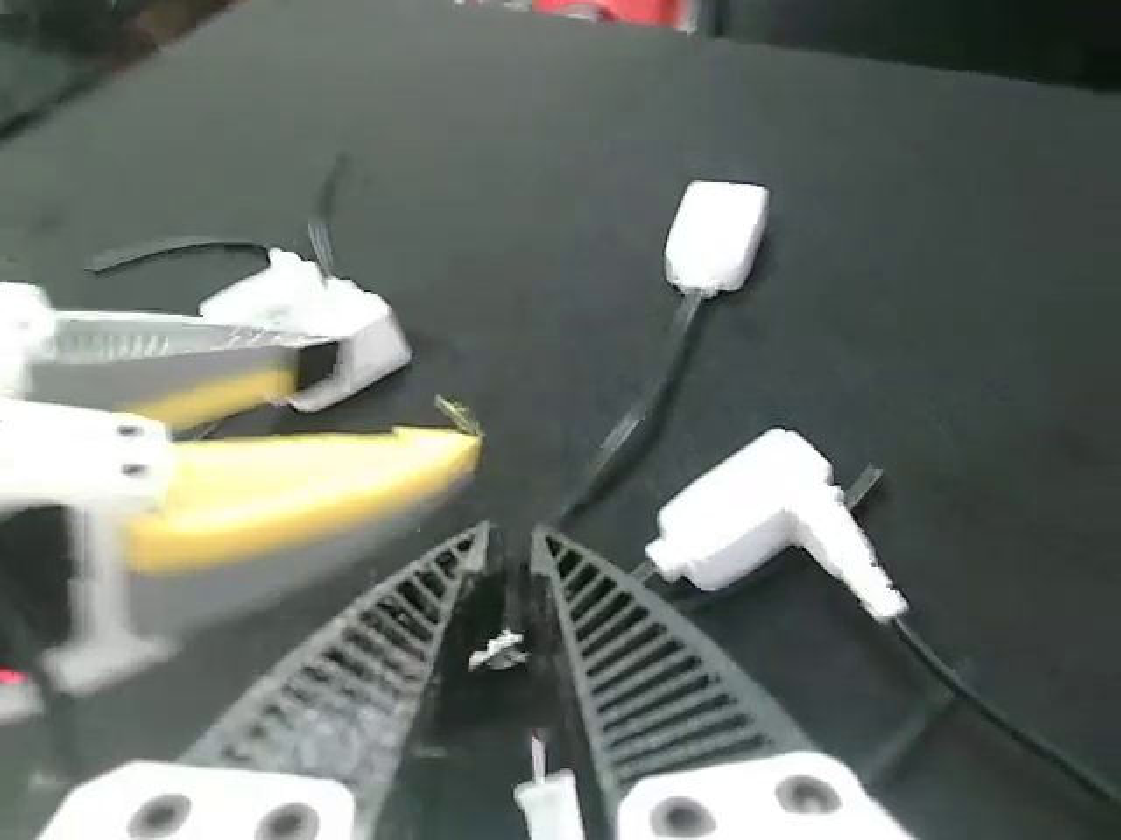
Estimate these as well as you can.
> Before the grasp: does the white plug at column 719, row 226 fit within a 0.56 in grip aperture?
no
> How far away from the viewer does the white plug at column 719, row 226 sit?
Somewhere near 31.3 cm.
